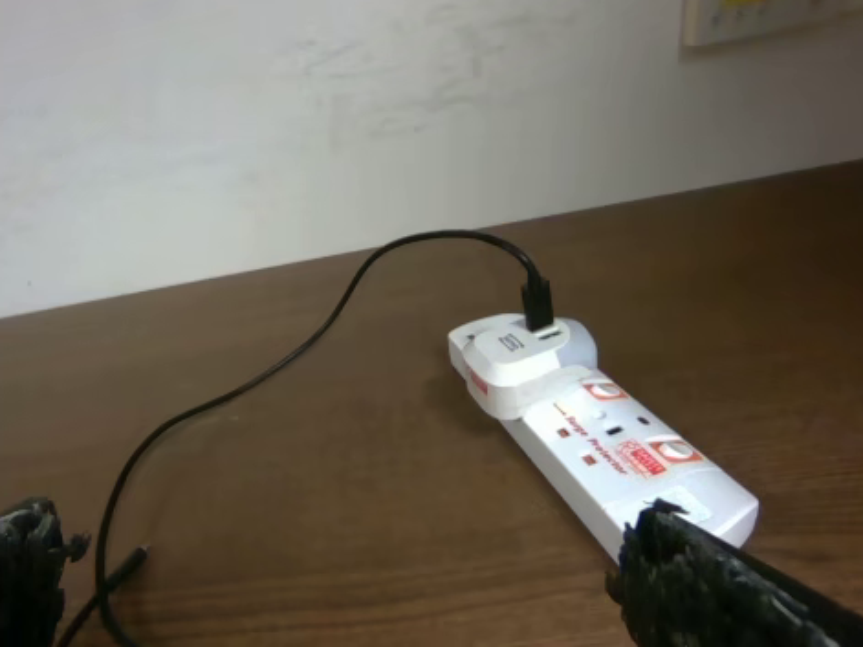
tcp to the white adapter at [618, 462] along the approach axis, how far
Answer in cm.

16.0

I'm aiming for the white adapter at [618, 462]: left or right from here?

right

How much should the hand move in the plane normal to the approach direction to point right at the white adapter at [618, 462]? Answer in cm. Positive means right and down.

12.8, 11.2

